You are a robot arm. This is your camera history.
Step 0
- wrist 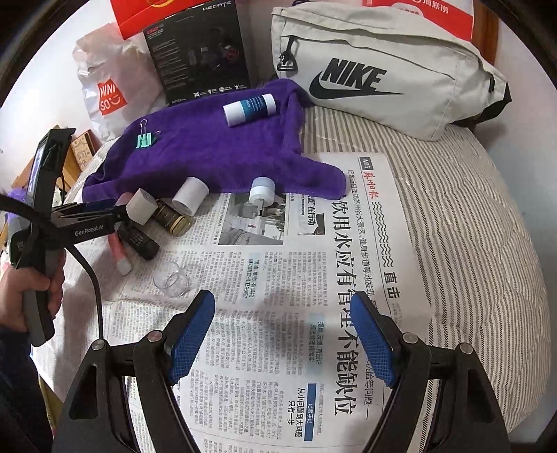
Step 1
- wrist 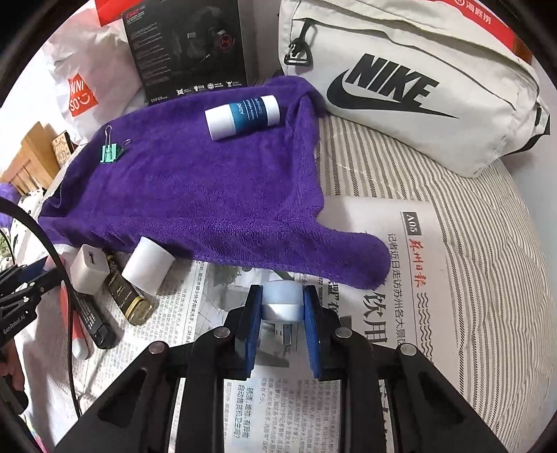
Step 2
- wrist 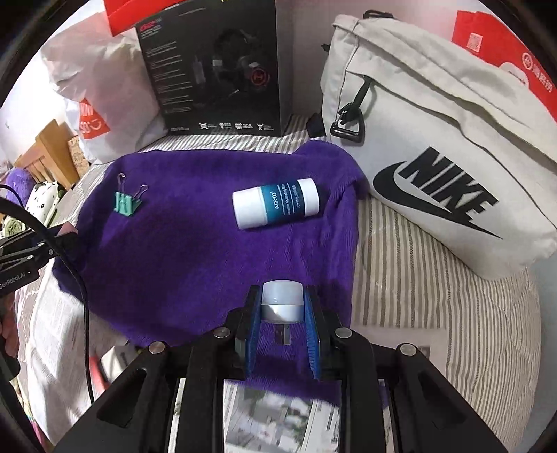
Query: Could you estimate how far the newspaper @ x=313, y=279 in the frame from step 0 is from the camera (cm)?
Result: 16 cm
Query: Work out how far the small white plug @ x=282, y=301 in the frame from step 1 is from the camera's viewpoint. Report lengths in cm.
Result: 11 cm
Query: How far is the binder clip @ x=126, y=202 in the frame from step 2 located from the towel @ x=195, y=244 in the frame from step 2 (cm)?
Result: 12 cm
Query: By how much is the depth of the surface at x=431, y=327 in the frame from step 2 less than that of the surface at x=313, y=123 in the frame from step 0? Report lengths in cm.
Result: 14 cm
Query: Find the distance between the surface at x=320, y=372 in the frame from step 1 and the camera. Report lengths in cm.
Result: 6 cm
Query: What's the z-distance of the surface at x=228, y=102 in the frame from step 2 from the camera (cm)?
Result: 26 cm
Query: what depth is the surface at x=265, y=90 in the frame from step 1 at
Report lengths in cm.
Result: 21 cm
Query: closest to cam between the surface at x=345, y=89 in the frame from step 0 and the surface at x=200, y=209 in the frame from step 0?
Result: the surface at x=200, y=209 in the frame from step 0
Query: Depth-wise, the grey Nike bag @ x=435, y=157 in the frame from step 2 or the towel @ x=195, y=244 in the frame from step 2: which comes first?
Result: the grey Nike bag
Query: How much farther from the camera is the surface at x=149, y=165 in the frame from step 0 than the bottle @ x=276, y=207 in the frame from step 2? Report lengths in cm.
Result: 9 cm
